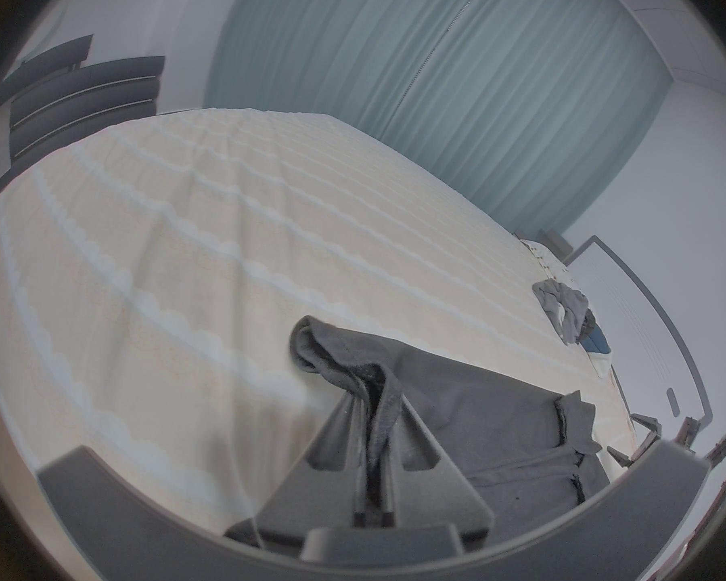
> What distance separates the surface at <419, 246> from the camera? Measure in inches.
~13.2 inches
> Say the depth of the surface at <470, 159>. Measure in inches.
~45.9 inches
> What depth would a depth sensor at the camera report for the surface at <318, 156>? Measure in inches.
~15.9 inches
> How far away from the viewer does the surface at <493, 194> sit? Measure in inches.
~50.3 inches
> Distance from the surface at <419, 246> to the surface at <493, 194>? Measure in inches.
~56.0 inches
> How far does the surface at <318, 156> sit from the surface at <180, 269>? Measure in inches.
~15.5 inches
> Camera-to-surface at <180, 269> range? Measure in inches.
~5.0 inches
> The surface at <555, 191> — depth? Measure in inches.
~43.8 inches
